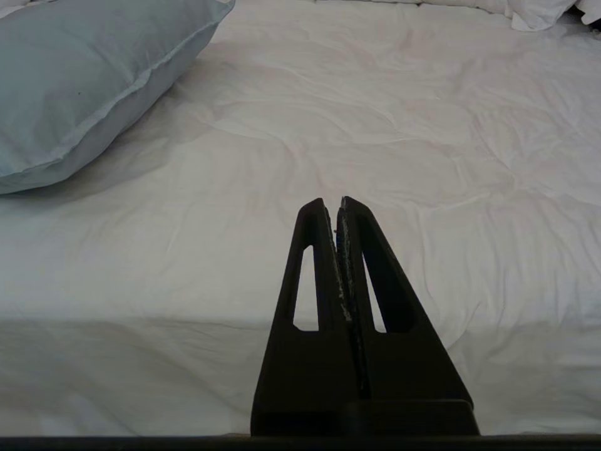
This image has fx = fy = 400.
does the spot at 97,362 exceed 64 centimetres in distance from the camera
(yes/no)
no

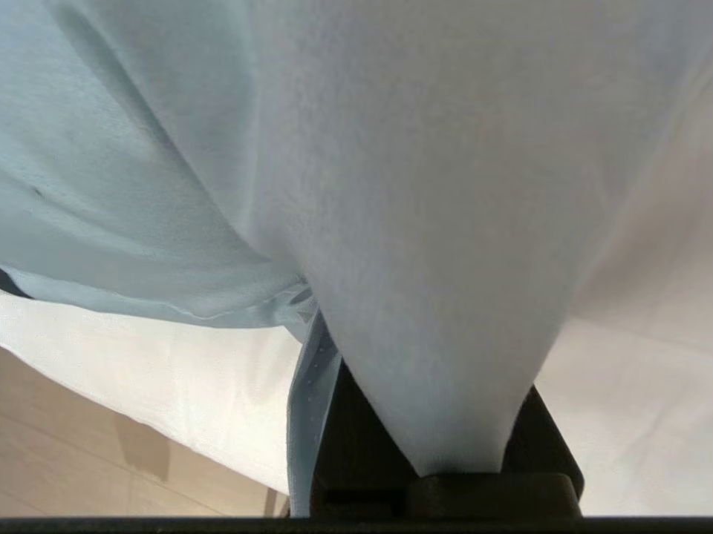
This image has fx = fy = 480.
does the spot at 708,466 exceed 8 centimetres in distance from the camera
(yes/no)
yes

